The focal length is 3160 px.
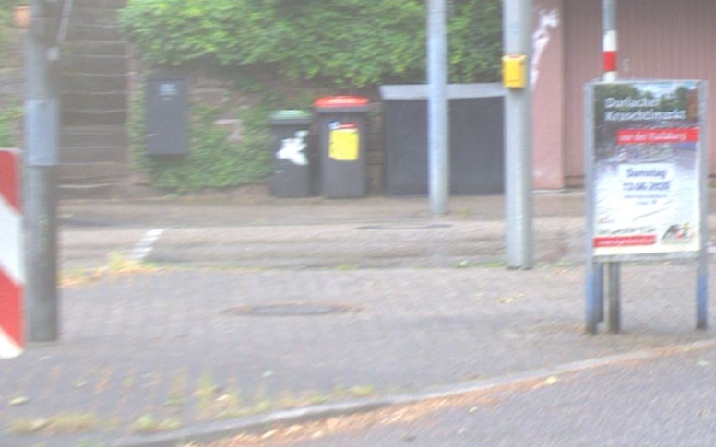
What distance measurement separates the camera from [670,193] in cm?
1580

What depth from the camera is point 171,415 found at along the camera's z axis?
1166 cm

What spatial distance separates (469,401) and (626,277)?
138 inches

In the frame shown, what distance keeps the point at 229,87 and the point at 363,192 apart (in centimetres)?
2214

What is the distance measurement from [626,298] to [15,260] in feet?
17.3

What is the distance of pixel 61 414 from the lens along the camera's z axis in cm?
1166

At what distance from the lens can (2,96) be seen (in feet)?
110

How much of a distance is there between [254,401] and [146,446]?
2.79 feet

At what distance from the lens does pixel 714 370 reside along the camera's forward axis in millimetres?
13800

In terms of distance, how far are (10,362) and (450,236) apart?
10.0 feet

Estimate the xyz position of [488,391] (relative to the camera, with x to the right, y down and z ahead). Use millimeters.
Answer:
(546, 698, 13231)

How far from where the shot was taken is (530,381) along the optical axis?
44.6 feet

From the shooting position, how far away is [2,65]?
1318 inches

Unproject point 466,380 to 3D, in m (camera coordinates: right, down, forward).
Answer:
(0.46, 0.66, 13.43)

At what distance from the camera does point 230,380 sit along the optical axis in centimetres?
1280

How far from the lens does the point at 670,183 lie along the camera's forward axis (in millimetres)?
15806

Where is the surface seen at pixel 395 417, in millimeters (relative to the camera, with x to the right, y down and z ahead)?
(143, 734, 12053)
